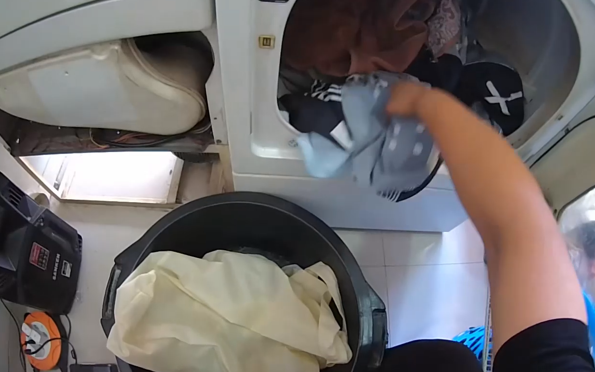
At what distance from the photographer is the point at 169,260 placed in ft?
1.919

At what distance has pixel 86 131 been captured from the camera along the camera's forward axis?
530 millimetres

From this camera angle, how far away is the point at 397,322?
2.478ft

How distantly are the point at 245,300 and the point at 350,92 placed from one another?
0.453m

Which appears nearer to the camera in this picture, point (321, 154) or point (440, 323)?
point (321, 154)

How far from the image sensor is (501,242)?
0.209 metres

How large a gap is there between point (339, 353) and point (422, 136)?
42.5 centimetres

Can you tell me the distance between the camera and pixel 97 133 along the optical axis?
1.778 ft

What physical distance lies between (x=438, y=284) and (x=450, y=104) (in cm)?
71.0

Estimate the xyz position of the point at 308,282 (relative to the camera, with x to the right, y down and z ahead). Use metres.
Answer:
(0.025, 0.229, 0.677)

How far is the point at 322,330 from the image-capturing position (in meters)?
0.537

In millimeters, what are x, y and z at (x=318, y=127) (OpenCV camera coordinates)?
(34, -96, 483)

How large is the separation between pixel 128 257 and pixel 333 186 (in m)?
0.532

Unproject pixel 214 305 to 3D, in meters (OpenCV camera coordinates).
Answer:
(-0.171, 0.243, 0.559)

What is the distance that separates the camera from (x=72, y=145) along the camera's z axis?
537mm

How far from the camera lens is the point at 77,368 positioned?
548mm

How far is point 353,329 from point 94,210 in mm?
867

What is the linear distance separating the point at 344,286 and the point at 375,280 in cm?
25.6

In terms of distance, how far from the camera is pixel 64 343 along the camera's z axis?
0.584 m
